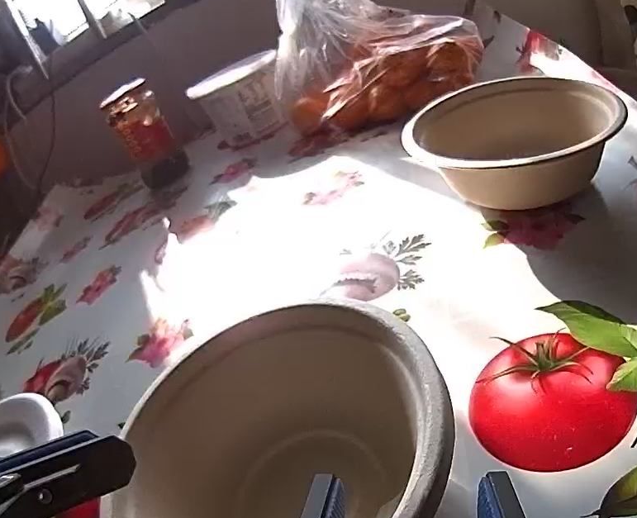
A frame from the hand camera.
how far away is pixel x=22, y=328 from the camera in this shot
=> Seen from the camera, pixel x=22, y=328 lies at a depth of 508 mm.
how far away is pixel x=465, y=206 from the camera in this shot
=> Seen from the camera, pixel x=465, y=206 lies at a depth of 310 mm.
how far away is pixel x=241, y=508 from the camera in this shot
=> Seen from the camera, pixel x=241, y=508 lies at a depth of 186 mm.
